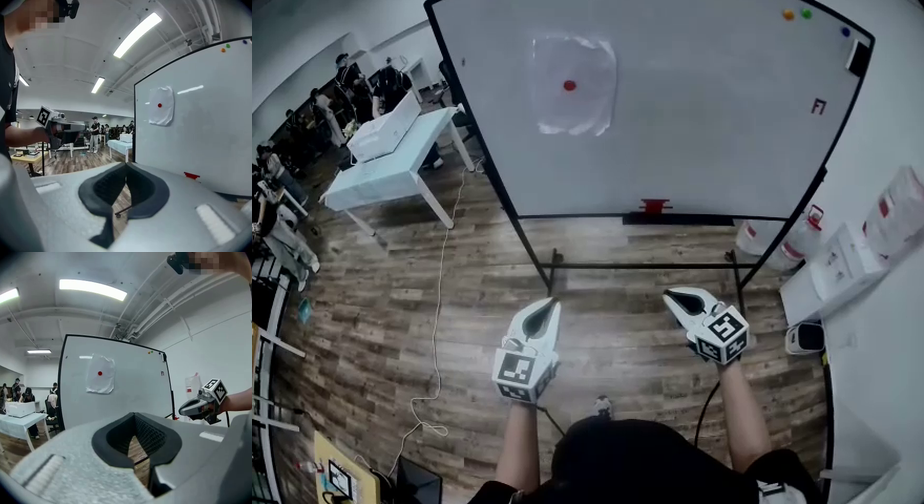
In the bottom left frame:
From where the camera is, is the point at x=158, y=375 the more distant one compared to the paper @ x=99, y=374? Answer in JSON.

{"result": true}

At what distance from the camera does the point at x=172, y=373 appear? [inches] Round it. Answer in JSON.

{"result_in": 58}

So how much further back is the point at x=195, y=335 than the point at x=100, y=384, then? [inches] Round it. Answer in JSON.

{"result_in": 17}

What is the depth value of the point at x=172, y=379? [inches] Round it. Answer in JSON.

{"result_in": 57}

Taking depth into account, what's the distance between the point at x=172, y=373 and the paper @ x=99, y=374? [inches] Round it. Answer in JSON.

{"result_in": 60}

